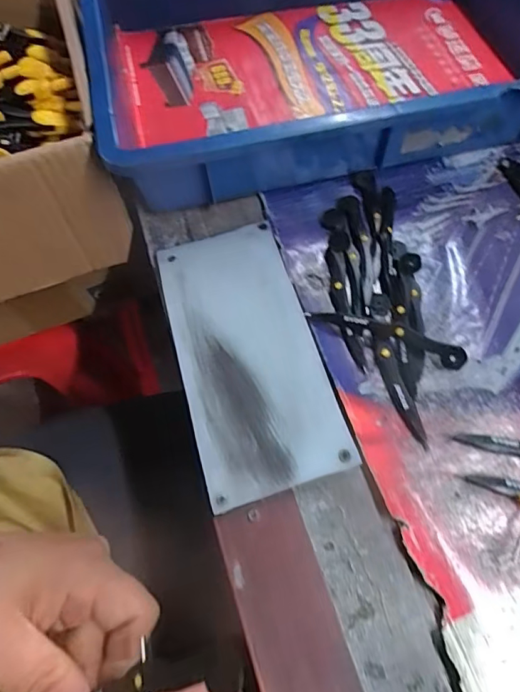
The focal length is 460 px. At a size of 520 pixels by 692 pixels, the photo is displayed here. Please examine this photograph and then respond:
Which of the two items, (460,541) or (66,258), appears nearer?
(460,541)

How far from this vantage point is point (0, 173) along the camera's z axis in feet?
1.080

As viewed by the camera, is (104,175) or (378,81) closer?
(104,175)

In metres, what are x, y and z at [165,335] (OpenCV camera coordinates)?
(-0.184, -0.027, 0.963)

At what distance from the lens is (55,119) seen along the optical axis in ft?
1.294

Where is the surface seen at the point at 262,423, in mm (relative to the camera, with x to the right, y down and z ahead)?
(3, 49, 315)

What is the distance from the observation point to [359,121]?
324 mm

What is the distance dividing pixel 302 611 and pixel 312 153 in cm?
30.7

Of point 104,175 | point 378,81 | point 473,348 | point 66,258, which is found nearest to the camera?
point 473,348

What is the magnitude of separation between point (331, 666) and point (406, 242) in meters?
0.288

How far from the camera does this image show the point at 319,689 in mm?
259

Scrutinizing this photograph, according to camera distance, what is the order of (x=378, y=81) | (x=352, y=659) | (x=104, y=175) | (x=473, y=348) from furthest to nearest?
1. (x=378, y=81)
2. (x=104, y=175)
3. (x=473, y=348)
4. (x=352, y=659)

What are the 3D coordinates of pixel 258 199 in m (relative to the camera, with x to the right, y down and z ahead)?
(0.000, -0.127, 0.391)

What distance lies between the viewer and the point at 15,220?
35.5 cm

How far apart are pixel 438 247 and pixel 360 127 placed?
0.117 m

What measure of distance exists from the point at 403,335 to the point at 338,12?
1.313ft

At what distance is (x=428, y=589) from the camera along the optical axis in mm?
278

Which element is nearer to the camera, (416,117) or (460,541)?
(460,541)

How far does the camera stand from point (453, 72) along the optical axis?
1.468 ft

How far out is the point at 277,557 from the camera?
0.942 feet

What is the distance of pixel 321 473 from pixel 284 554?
0.161 feet

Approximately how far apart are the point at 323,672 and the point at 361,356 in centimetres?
18.2

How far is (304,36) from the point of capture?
0.469 metres
